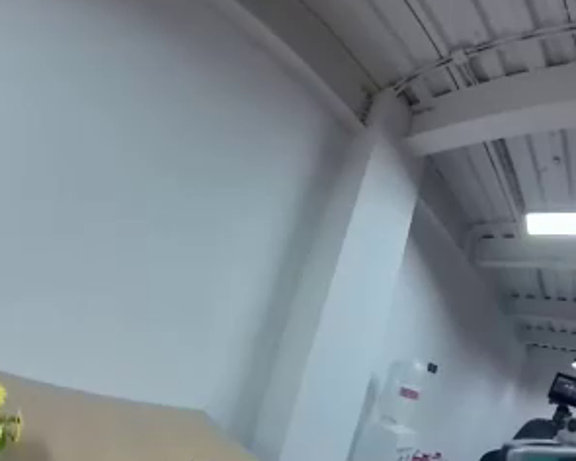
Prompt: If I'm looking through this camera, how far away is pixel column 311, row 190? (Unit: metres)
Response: 1.70 m

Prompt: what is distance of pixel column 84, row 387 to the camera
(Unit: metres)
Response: 0.92 m

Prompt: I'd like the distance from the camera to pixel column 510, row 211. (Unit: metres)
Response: 2.40 m

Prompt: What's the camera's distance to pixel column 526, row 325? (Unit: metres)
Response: 3.81 m

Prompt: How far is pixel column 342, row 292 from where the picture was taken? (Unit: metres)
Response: 1.43 m

